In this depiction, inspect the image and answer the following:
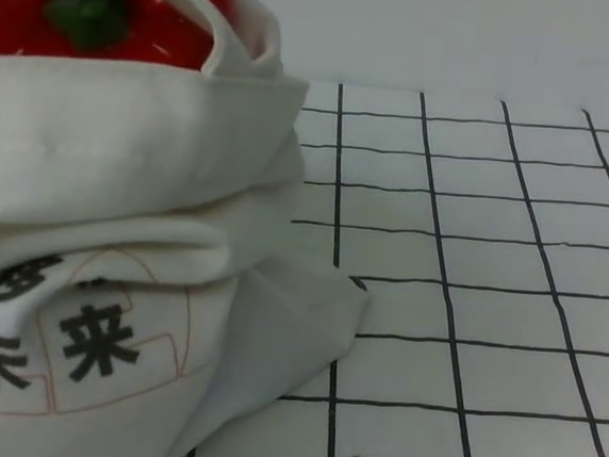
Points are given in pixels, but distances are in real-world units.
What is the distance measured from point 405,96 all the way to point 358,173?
4.14 inches

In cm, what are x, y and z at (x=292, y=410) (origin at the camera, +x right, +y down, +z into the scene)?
(-0.4, 6.4, 33.8)

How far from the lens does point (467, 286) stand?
41.6 cm

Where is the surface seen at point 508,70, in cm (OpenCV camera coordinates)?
(12.0, -9.3, 57.8)

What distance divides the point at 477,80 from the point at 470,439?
297 mm

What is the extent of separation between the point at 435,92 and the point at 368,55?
0.047 metres

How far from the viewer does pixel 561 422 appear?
34.9 cm

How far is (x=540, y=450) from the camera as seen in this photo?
13.28 inches

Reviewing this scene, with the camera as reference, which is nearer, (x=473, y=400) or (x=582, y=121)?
(x=473, y=400)

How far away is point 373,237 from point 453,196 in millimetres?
63

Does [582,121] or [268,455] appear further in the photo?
[582,121]

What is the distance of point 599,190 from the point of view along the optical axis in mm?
508

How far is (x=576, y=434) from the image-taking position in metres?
0.345

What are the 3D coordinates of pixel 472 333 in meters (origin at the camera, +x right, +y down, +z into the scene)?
(0.067, 0.043, 0.388)

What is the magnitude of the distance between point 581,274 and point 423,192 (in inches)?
3.50

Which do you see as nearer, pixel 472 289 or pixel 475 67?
pixel 472 289

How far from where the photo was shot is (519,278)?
425 mm

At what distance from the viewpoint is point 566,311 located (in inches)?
16.05

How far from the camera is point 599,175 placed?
20.56 inches

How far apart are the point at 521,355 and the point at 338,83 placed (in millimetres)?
249

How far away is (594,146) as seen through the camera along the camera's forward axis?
1.814ft
